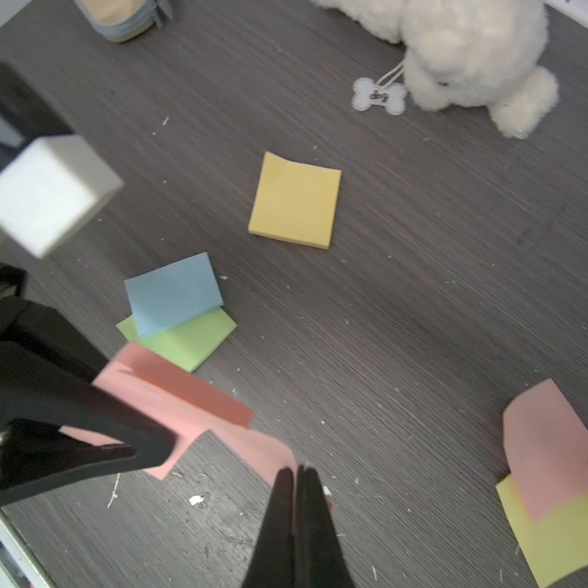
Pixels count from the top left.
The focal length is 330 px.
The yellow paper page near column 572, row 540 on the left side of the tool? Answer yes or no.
no

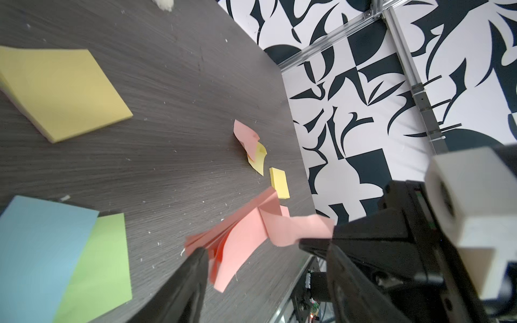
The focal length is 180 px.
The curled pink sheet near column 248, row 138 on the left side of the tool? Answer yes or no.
yes

